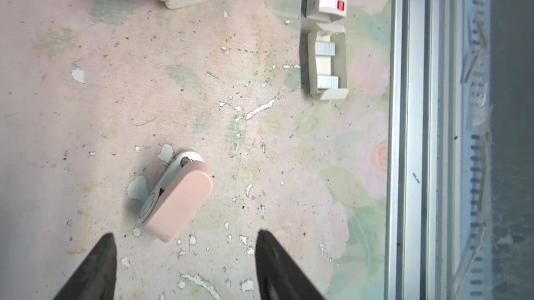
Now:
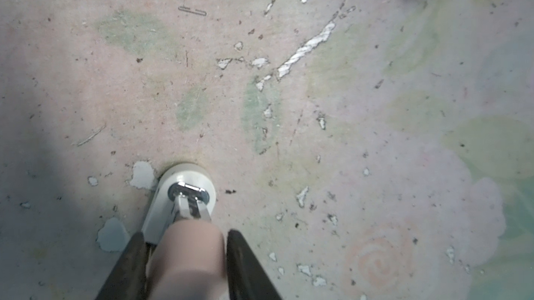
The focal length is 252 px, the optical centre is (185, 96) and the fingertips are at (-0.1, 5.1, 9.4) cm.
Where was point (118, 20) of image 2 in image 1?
[177, 68]
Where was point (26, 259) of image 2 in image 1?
[77, 191]
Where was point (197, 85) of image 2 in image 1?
[207, 111]
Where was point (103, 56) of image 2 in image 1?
[165, 82]
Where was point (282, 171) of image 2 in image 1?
[240, 171]
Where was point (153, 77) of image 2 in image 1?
[186, 100]
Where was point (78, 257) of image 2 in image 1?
[111, 198]
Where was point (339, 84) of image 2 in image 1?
[273, 130]
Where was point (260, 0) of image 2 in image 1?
[243, 79]
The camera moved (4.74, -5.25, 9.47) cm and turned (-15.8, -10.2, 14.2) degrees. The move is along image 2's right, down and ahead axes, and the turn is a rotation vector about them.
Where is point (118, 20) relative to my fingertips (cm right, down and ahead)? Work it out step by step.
Same point in image 1: (177, 68)
Lens distortion: small
Corrected for the turn = (177, 68) rotated by (15.8, 10.2, -14.2) degrees = (207, -9)
Parallax in x = 207 - 118 = 89 px
Pixels from centre = 207 - 185 = 22 px
Depth = (focal length * move right - pixels from centre * move ahead) / parallax = (252 * 4.74 - 22 * 9.47) / 89 = (1194.48 - 208.34) / 89 = 986.14 / 89 = 11.1 cm
Right of the camera ~ -2.9 cm
Down from the camera ~ -3.1 cm
From the fingertips = (right, down, depth) - fingertips = (-2.9, -3.1, 11.1) - (-0.1, 5.1, 9.4) = (-2.8, -8.2, 1.7) cm
Would closing now pinch that exact spot? no
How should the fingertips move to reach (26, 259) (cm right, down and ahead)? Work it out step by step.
Same point in image 1: (77, 191)
Lens distortion: small
Corrected for the turn = (77, 191) rotated by (15.8, 10.2, -14.2) degrees = (147, 131)
Parallax in y = 131 - 259 = -128 px
Pixels from centre = 131 - 96 = 35 px
Depth = (focal length * move down - pixels from centre * move ahead) / parallax = (252 * (-5.25) - 35 * 9.47) / (-128) = (-1323 - 331.45) / (-128) = -1654.45 / (-128) = 12.9 cm
Right of the camera ~ -8.1 cm
Down from the camera ~ 7.8 cm
From the fingertips = (right, down, depth) - fingertips = (-8.1, 7.8, 12.9) - (-0.1, 5.1, 9.4) = (-8.0, 2.7, 3.5) cm
Would closing now pinch that exact spot? no
